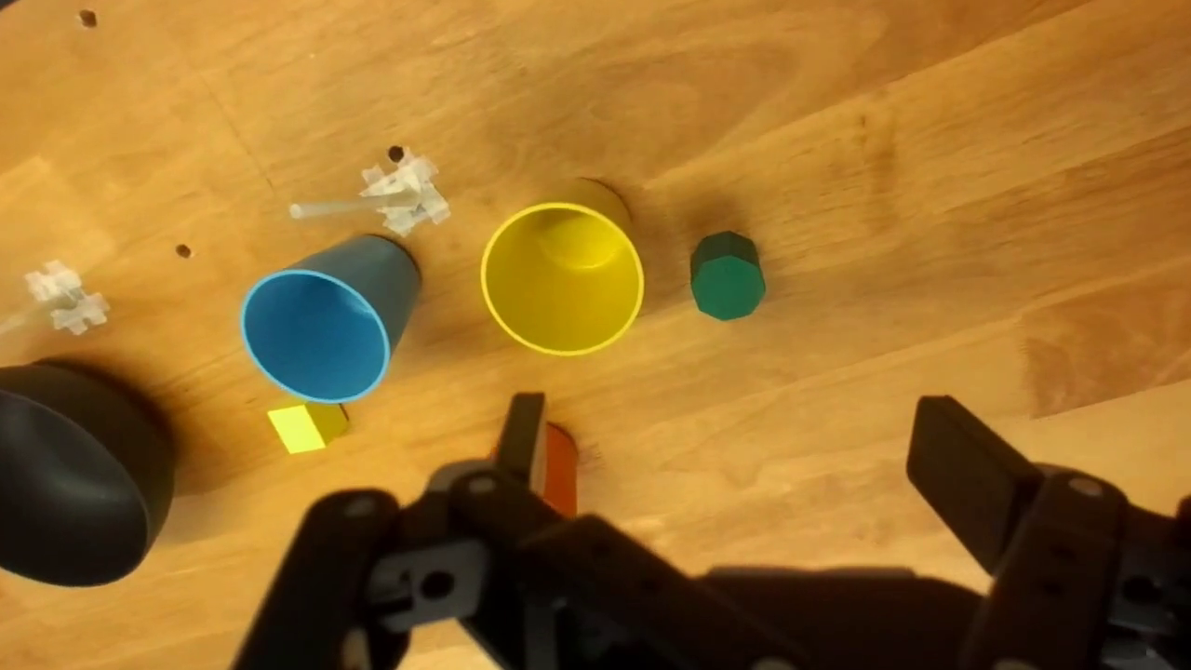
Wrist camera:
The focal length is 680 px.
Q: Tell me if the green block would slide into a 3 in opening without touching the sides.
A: Yep
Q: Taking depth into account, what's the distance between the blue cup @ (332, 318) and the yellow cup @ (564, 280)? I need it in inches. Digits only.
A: 5.7
